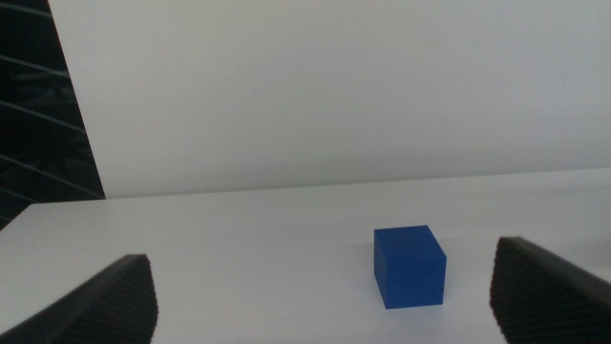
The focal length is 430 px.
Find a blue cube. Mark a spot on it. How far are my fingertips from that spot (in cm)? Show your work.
Where the fingertips would meet: at (323, 278), depth ≈ 11.9 cm
Blue cube: at (410, 258), depth ≈ 35.5 cm
Forward = object depth - fingertip depth = 35.5 - 11.9 = 23.6 cm
Right of the fingertips ≈ 7.9 cm
Down from the fingertips ≈ 4.1 cm
Straight-line distance = sqrt(forward^2 + right^2 + down^2) = sqrt(23.6^2 + 7.9^2 + 4.1^2) = 25.2 cm
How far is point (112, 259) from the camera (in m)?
0.467
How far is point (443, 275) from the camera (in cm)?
36.0
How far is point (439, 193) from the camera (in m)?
0.561
